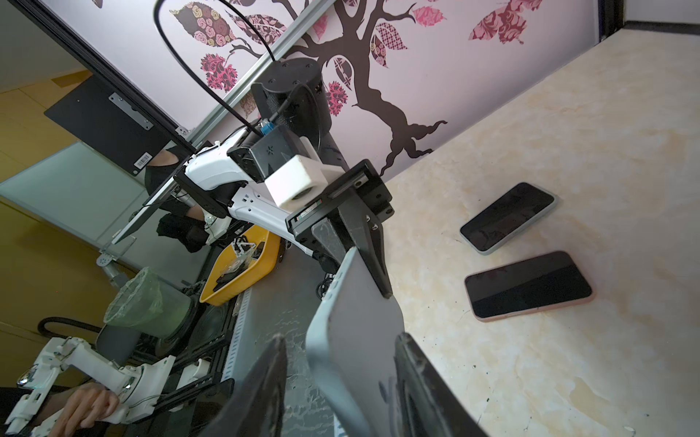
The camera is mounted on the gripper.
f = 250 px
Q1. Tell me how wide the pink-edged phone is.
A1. For the pink-edged phone, the width is 7 centimeters.

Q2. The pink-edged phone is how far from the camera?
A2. The distance from the camera to the pink-edged phone is 35 centimeters.

